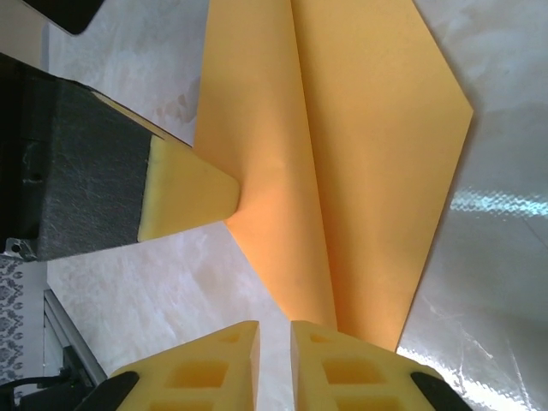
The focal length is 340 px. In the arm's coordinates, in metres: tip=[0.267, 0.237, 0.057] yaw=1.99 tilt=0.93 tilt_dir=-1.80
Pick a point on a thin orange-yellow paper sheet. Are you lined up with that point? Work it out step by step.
Thin orange-yellow paper sheet: at (334, 226)
Spot straight below the gripper: (366, 307)
Offset right in the image ≈ -0.013 m
Offset up in the image ≈ 0.031 m
Image right, in the arm's axes = (cos(yaw), sin(yaw)) = (cos(1.99), sin(1.99)) = (-0.407, 0.913)
Image up, in the arm's axes = (-sin(yaw), cos(yaw)) = (-0.913, -0.407)
Move = offset right × image right + offset up × image up = -0.013 × (-0.407, 0.913) + 0.031 × (-0.913, -0.407) = (-0.023, -0.024) m
Target = tip + move = (0.267, 0.237) + (-0.023, -0.024) = (0.244, 0.213) m
Length of the move = √((-0.023)² + (-0.024)²) = 0.033 m
Lined up (within 0.02 m)? 0.033 ≥ 0.02, so no
